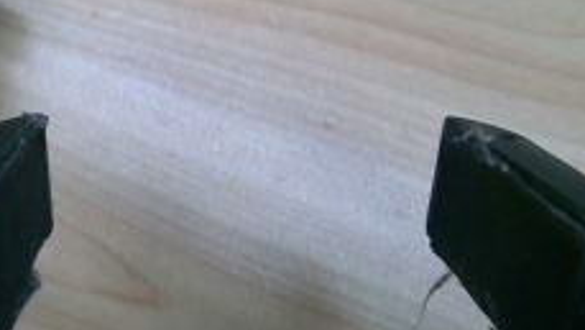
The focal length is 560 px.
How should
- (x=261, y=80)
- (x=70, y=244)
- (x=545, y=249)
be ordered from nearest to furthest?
1. (x=545, y=249)
2. (x=70, y=244)
3. (x=261, y=80)

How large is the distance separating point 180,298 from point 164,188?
0.026 m

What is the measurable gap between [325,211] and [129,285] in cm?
4.9

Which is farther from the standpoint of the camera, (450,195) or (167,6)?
(167,6)

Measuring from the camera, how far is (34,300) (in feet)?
0.378

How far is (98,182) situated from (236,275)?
0.039 meters

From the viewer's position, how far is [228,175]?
135mm

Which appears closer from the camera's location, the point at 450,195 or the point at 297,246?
the point at 450,195

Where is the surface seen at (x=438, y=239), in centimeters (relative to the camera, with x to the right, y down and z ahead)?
(2.4, 1.2, 10.1)

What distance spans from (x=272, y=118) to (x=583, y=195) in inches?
3.14

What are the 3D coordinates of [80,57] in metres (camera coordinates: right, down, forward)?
(-0.055, -0.028, 0.137)

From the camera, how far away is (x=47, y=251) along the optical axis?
11.9cm

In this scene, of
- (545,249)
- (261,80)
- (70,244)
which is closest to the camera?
(545,249)

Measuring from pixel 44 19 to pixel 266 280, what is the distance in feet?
0.292

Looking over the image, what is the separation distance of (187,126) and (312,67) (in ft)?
0.125

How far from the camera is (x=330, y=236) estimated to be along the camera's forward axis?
0.446ft

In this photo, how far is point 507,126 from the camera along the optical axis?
0.516 ft

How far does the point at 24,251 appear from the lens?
0.261ft

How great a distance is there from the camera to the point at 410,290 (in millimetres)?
136

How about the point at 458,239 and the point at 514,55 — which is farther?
the point at 514,55

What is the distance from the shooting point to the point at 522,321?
0.083 meters

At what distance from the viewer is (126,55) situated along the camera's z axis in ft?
0.461

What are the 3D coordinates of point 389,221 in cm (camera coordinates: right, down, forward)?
(2.2, 1.3, 14.1)
